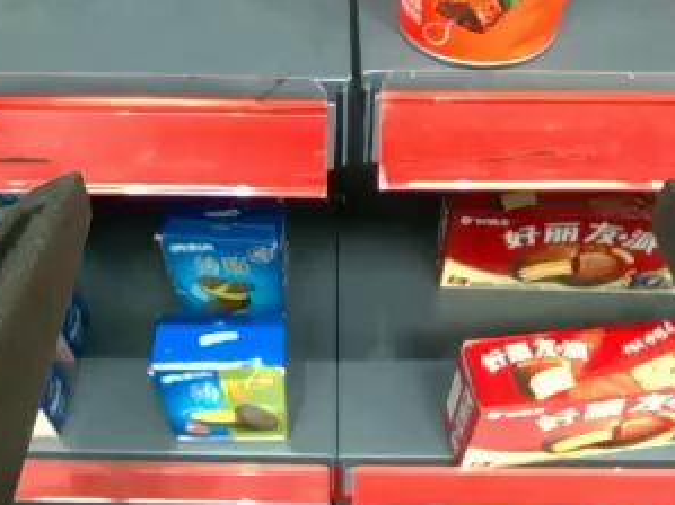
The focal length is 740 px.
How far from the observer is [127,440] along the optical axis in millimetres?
558

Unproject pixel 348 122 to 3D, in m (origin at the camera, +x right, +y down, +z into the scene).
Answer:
(0.005, -0.053, 0.298)

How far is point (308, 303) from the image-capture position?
63.9 centimetres

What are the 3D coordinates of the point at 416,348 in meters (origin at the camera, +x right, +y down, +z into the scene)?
(0.066, 0.079, 0.612)

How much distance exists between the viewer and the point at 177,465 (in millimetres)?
558

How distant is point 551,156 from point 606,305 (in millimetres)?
374

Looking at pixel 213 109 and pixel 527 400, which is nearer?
pixel 213 109

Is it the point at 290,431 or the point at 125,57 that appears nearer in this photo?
the point at 125,57

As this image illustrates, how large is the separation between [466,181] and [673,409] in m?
0.316

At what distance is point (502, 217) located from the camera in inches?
22.63

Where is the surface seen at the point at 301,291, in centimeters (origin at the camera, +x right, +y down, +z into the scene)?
(-3.1, 3.4, 64.7)

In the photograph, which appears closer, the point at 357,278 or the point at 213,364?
the point at 213,364

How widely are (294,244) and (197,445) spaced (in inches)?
8.06

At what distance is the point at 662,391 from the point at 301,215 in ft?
1.139

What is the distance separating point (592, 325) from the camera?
0.620 metres

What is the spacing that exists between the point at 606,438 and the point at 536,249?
153mm

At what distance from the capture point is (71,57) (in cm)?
29.4

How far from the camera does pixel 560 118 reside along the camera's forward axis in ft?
0.943

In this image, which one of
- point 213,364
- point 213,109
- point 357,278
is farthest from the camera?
point 357,278

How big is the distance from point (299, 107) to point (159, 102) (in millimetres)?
55

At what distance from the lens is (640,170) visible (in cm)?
29.7

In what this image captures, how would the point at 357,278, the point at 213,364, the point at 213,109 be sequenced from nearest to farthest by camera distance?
the point at 213,109
the point at 213,364
the point at 357,278

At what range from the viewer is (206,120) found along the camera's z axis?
28.6 centimetres
